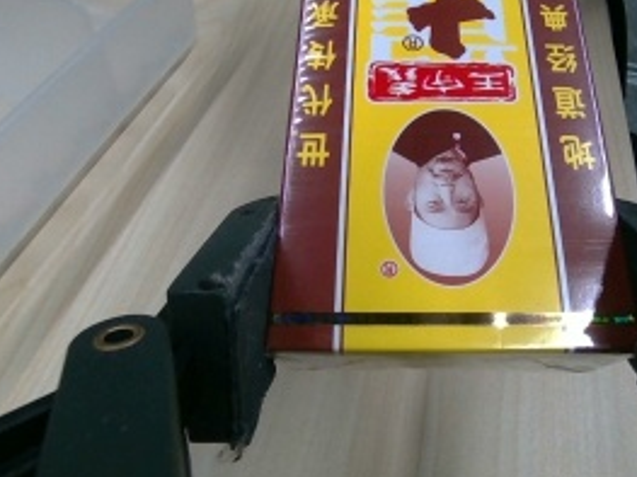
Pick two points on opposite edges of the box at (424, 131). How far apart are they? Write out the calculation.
Real size ≈ 5.6 cm
Edge pixels: (291, 131), (599, 131)
Apparent size = 599 - 291 = 308 px
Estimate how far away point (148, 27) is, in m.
0.240
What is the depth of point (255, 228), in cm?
8.4
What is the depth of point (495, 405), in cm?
17.4
